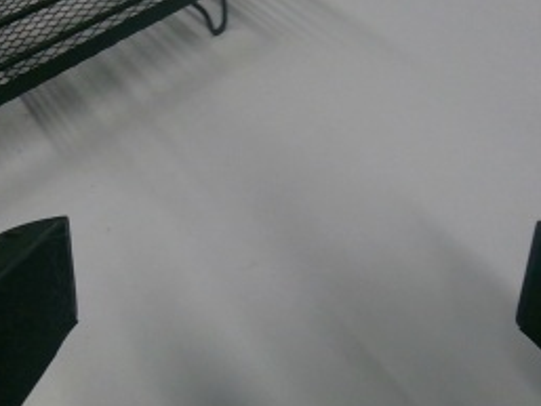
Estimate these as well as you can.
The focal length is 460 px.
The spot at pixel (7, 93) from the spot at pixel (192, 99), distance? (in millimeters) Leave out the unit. 69
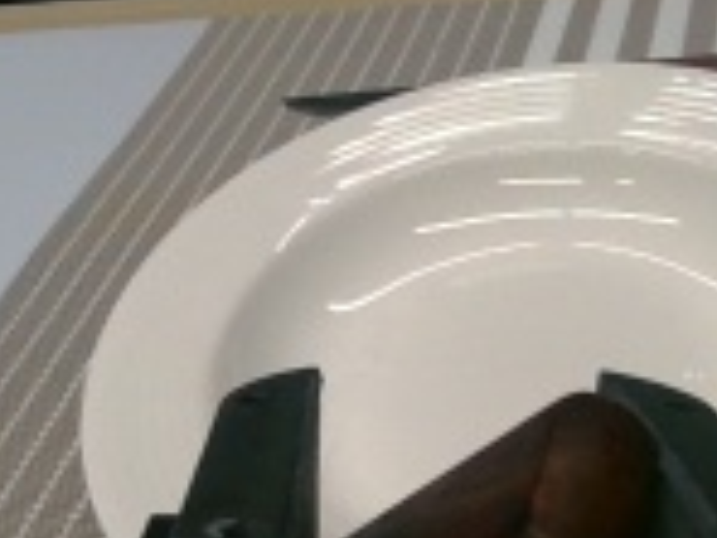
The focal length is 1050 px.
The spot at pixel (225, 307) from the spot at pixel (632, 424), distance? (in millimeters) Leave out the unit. 202
